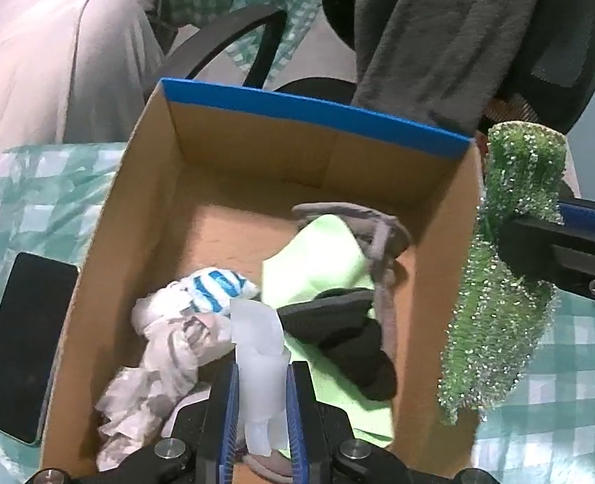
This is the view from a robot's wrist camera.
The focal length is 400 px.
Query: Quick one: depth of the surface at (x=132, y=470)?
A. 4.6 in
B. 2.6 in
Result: B
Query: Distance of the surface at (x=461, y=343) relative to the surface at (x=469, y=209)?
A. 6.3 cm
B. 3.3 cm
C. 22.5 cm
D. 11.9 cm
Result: D
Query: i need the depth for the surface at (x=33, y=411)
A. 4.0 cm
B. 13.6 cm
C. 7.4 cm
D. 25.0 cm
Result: D
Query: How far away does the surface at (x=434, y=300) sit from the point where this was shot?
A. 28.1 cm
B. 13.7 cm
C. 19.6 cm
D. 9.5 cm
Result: A
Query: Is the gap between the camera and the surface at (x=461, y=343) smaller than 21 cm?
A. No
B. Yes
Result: B
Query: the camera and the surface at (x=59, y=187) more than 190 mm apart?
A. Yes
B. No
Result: A
